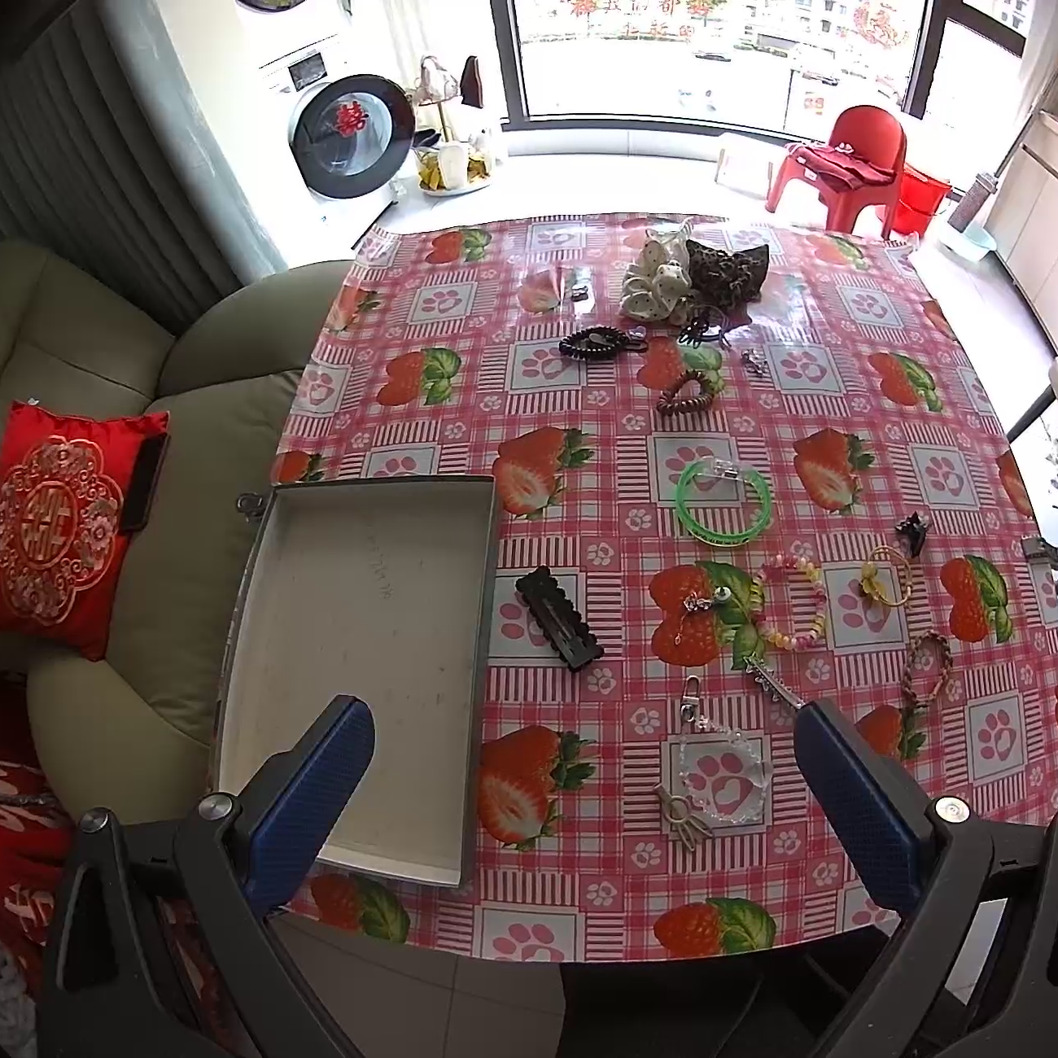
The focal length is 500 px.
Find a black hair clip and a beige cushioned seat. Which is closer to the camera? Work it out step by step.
Black hair clip: pixel (559, 618), depth ≈ 35.3 cm
Beige cushioned seat: pixel (161, 706), depth ≈ 44.2 cm
Depths: 35.3 < 44.2
Answer: black hair clip
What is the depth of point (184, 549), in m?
0.512
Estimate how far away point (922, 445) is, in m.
0.399
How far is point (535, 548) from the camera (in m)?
0.382
